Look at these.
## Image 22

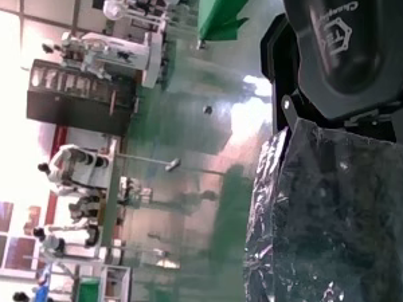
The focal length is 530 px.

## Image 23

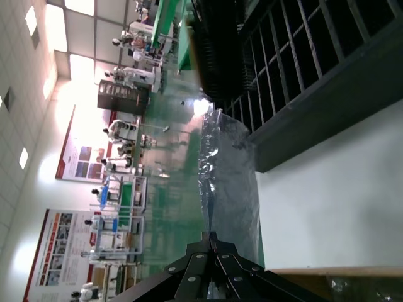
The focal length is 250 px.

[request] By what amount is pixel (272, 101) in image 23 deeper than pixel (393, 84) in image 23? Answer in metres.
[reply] By about 0.14 m.
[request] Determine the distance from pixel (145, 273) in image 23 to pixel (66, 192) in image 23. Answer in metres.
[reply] Around 3.42 m.
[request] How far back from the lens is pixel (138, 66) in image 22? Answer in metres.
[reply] Its depth is about 6.53 m.
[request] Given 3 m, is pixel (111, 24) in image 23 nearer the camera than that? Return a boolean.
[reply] false
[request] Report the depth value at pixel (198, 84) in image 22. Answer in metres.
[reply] It's about 5.17 m away.
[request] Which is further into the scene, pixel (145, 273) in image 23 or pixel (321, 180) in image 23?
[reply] I'd go with pixel (145, 273) in image 23.
